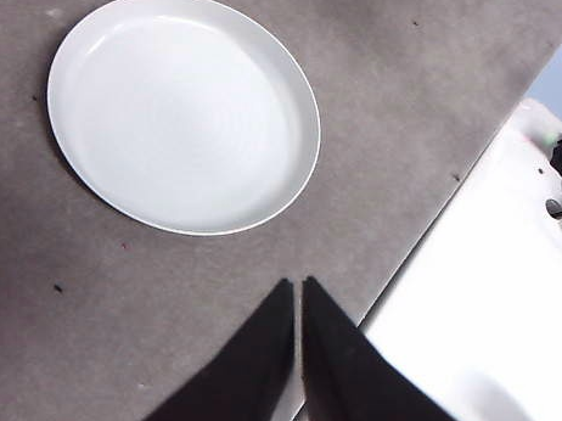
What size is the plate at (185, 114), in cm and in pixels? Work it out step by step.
Actual size ≈ 18.7 cm
Opposite edges: (59, 51), (309, 176)
Size in pixels = √((309 - 59)² + (176 - 51)²) = 280 px
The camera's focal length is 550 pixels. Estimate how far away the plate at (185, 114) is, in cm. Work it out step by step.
Depth = focal length × actual size / size in pixels = 550 × 18.7 / 280 = 36.7 cm
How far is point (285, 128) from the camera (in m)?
0.421
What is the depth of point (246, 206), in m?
0.378
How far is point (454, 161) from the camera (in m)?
0.485
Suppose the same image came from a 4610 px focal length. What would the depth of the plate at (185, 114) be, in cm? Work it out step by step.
Depth = focal length × actual size / size in pixels = 4610 × 18.7 / 280 = 307.9 cm
